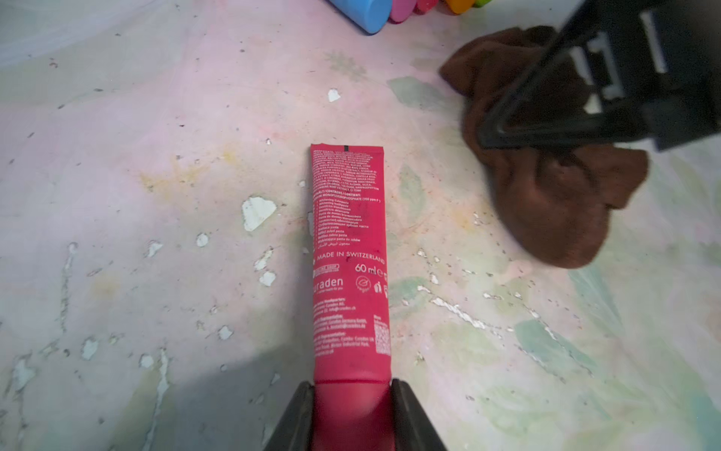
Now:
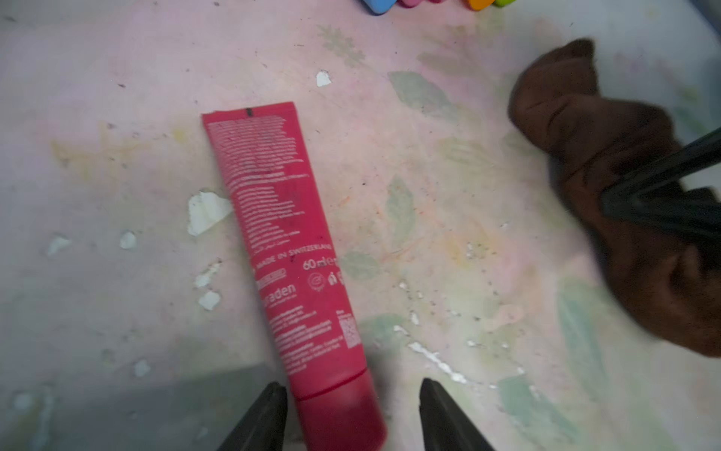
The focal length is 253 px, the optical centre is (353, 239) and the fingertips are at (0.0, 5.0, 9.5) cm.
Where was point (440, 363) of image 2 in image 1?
[461, 313]
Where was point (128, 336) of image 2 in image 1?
[212, 310]
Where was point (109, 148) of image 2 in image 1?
[179, 173]
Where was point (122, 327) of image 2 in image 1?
[207, 304]
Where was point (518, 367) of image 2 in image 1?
[532, 312]
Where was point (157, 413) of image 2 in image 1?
[241, 365]
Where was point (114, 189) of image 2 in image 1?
[187, 203]
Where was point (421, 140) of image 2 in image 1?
[422, 132]
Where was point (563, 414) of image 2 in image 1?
[579, 349]
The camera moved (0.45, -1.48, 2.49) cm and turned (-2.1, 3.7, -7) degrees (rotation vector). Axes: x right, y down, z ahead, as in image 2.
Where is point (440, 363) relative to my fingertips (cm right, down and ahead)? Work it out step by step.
In image 1: (461, 313)
Lens distortion: small
Corrected for the turn = (461, 313) rotated by (2.1, -3.7, 7) degrees = (432, 313)
Shift in y = 313 − 363 = -50 px
Pixels from centre = 313 − 239 = 74 px
Depth = (focal length × move down − pixels from centre × move ahead) ÷ shift = (253 × (-1.48) − 74 × 2.49) ÷ (-50) = (-374.44 − 184.26) ÷ (-50) = -558.7 ÷ (-50) = 11.2 cm
Right of the camera ≈ 3.9 cm
Down from the camera ≈ 5.1 cm
From the fingertips = (right, down, depth) − fingertips = (3.9, 5.1, 11.2) − (0.0, 5.0, 9.5) = (3.9, 0.1, 1.7) cm
If I closed now, would that point be between the fingertips? maybe
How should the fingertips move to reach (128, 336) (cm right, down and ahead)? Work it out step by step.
In image 1: (212, 310)
Lens distortion: small
Corrected for the turn = (212, 310) rotated by (2.1, -3.7, 7) degrees = (184, 284)
Shift in x = 184 − 128 = 56 px
Pixels from centre = 184 − 353 = -169 px
Depth = (focal length × move right − pixels from centre × move ahead) ÷ shift = (253 × 0.45 − (-169) × 2.49) ÷ 56 = (113.85 − (-420.81)) ÷ 56 = 534.66 ÷ 56 = 9.5 cm
Right of the camera ≈ -8.5 cm
Down from the camera ≈ 3.4 cm
From the fingertips = (right, down, depth) − fingertips = (-8.5, 3.4, 9.5) − (0.0, 5.0, 9.5) = (-8.5, -1.6, 0.0) cm
If I closed now, would that point be between the fingertips? no
